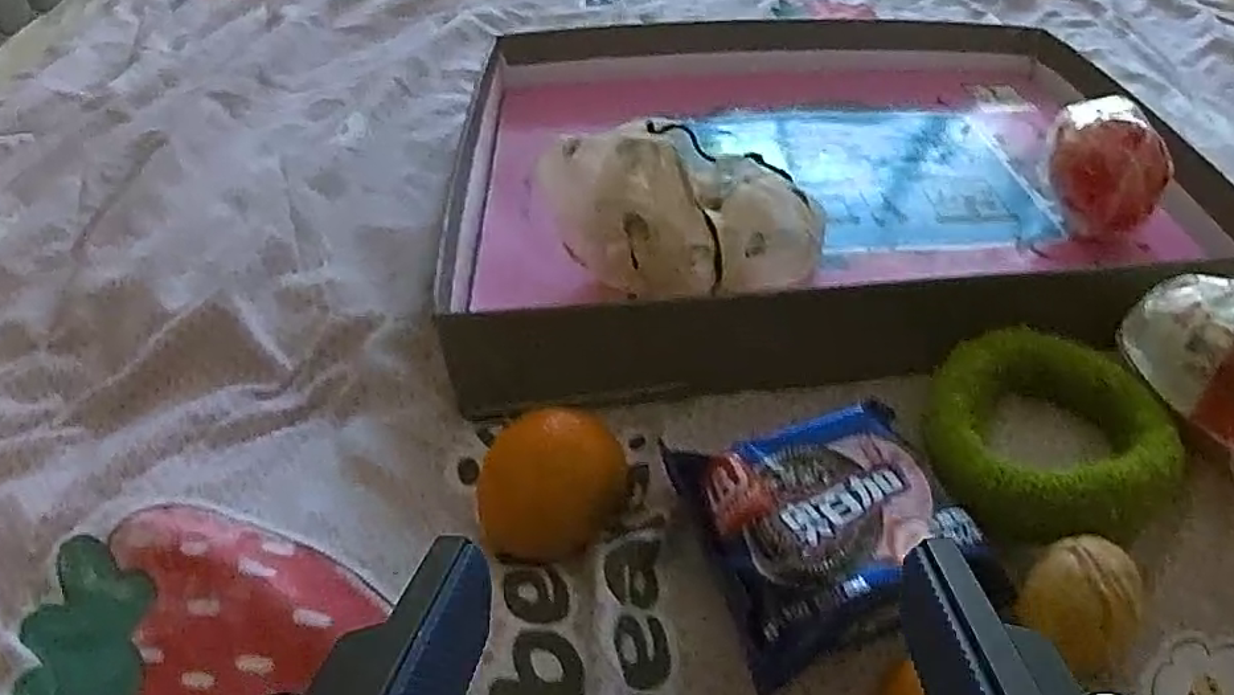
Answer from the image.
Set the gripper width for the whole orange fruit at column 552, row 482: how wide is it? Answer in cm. 3.7
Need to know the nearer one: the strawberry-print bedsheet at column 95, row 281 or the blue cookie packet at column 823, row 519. blue cookie packet
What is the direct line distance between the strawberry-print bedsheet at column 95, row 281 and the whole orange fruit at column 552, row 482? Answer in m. 0.226
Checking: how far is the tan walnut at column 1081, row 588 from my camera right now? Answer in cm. 16.3
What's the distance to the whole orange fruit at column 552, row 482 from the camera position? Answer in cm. 18.5
